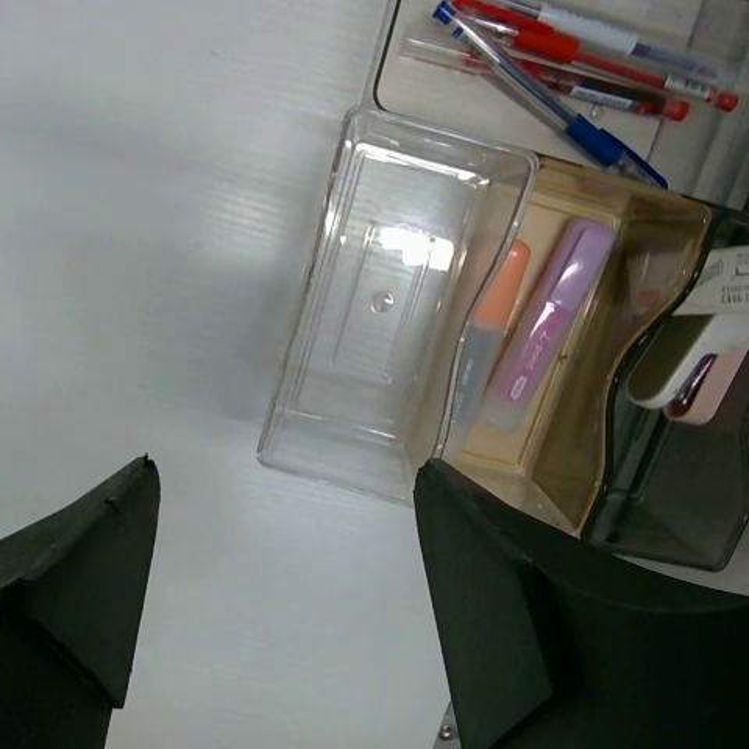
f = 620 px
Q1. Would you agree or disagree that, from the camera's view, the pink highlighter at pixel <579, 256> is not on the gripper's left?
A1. Agree

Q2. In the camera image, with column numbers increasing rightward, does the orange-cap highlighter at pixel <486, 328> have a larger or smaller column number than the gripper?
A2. Larger

